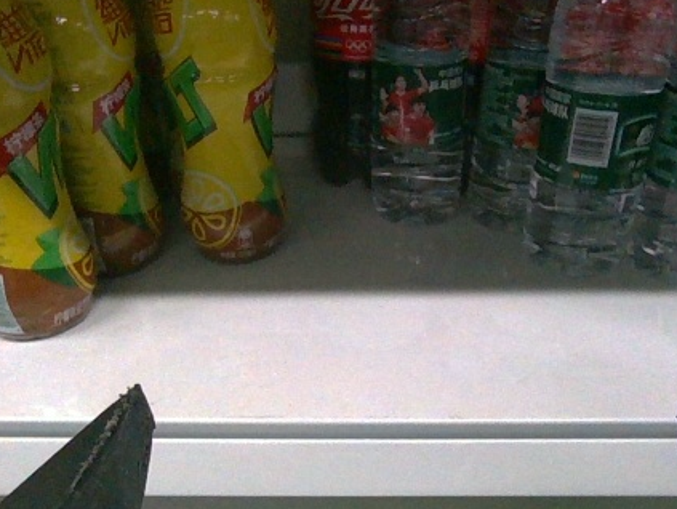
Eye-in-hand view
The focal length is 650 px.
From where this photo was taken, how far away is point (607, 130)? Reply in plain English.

Close to 0.351 m.

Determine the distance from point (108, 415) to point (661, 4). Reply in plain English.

About 0.346 m apart.

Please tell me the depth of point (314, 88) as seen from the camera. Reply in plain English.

The depth is 0.545 m.

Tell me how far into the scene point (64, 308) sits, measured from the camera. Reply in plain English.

Close to 0.344 m.

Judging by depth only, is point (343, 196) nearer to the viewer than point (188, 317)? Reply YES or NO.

NO

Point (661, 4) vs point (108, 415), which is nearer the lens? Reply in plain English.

Point (108, 415) is nearer.

